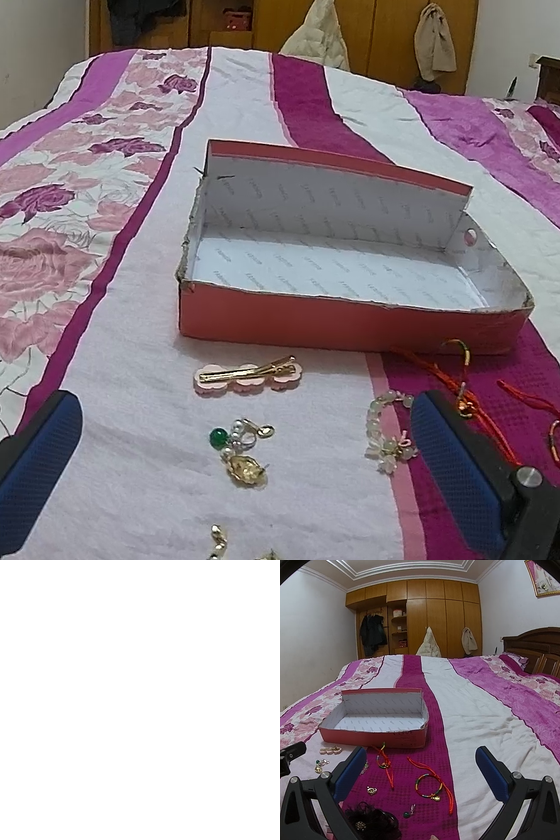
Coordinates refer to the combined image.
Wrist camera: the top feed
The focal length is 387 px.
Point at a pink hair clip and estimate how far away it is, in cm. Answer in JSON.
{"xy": [249, 375], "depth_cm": 22.9}
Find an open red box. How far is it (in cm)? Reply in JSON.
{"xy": [350, 321], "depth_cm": 23.7}
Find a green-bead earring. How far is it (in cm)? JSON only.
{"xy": [240, 450], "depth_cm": 19.0}
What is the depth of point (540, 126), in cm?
110.8
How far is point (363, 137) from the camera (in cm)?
78.4
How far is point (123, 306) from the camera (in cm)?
27.2
